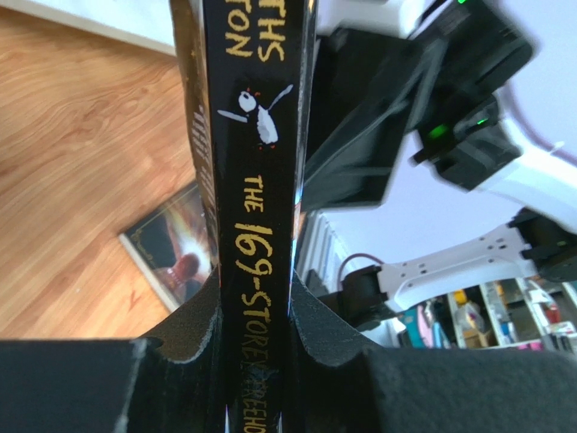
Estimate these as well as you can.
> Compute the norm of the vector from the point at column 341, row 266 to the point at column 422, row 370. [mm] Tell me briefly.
Somewhere around 889 mm.
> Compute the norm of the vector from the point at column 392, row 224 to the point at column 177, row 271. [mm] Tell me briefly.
Somewhere around 622 mm.
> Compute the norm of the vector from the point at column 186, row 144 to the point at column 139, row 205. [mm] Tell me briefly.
Somewhere around 155 mm.
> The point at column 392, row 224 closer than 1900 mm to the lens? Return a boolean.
true
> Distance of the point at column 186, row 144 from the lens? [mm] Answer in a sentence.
That's 556 mm.
